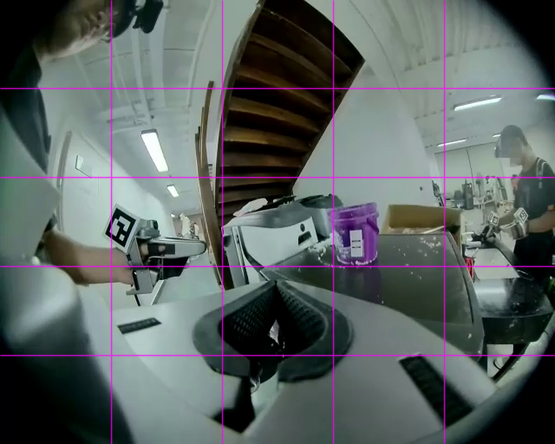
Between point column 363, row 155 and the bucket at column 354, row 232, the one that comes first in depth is the bucket at column 354, row 232.
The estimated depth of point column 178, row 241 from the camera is 8 inches.
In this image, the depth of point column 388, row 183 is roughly 43 inches.
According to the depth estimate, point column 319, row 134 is 58 inches from the camera.
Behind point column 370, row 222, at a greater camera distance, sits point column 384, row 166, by 29 inches.
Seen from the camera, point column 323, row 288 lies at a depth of 12 inches.
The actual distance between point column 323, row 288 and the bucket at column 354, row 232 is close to 7 inches.
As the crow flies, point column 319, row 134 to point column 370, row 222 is 62 inches.
